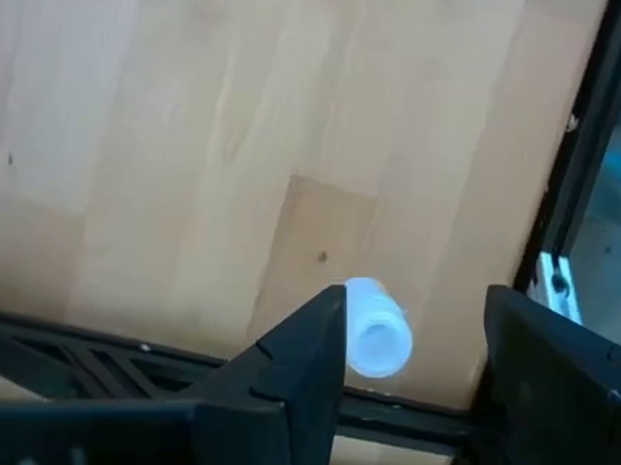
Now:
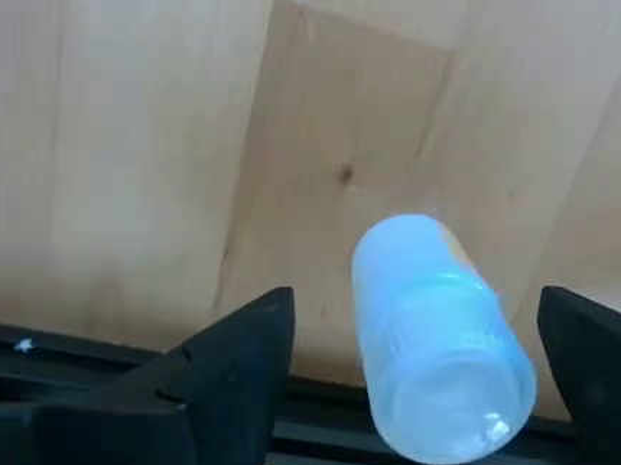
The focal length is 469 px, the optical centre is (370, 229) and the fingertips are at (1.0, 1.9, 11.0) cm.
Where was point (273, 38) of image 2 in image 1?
[289, 193]
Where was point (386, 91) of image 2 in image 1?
[343, 217]
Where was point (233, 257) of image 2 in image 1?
[260, 302]
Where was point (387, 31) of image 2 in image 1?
[344, 189]
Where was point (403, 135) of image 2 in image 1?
[352, 237]
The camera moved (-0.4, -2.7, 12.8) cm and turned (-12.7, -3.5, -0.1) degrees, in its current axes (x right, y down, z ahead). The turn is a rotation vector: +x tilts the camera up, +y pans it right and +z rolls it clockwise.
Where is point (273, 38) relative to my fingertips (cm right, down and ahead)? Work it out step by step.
Match in image 1: (289, 193)
Lens distortion: too large to triangulate
Depth by eye ≈ 11.8 cm
Right of the camera = (x − centre x) × depth ÷ focal length = (273 − 370) × 11.8 ÷ 469 = -2.4 cm
Down from the camera = (y − centre y) × depth ÷ focal length = (38 − 229) × 11.8 ÷ 469 = -4.8 cm
Offset = (right, down, depth) − fingertips = (-2.4, -4.8, 11.8) − (1.0, 1.9, 11.0) = (-3.4, -6.7, 0.8) cm
Between the fingers? no
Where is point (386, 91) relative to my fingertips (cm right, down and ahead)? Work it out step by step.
Match in image 1: (343, 217)
Lens distortion: small
Without the rotation = (343, 217) rotated by (12.7, 3.5, 0.1) degrees = (372, 111)
Parallax in y = 111 − 91 = 20 px
Pixels from centre = 111 − 229 = -118 px
Depth = (focal length × move down − pixels from centre × move ahead) ÷ parallax = (469 × (-2.7) − (-118) × 12.8) ÷ 20 = (-1266.3 − (-1510.4)) ÷ 20 = 244.1 ÷ 20 = 12.2 cm
Right of the camera = (x − centre x) × depth ÷ focal length = (386 − 370) × 12.2 ÷ 469 = 0.4 cm
Down from the camera = (y − centre y) × depth ÷ focal length = (91 − 229) × 12.2 ÷ 469 = -3.6 cm
Offset = (right, down, depth) − fingertips = (0.4, -3.6, 12.2) − (1.0, 1.9, 11.0) = (-0.6, -5.5, 1.2) cm
Between the fingers? no
